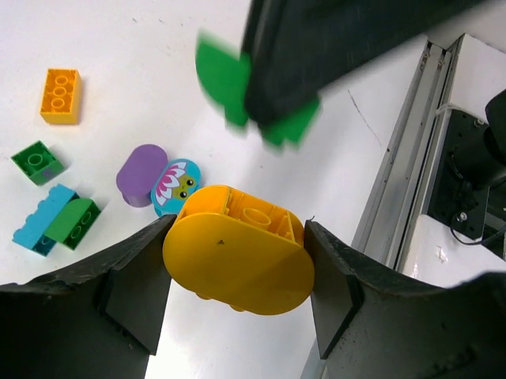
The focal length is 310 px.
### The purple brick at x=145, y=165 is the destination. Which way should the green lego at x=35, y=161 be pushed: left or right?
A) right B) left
A) right

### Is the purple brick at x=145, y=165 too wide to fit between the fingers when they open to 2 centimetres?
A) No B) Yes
B) Yes

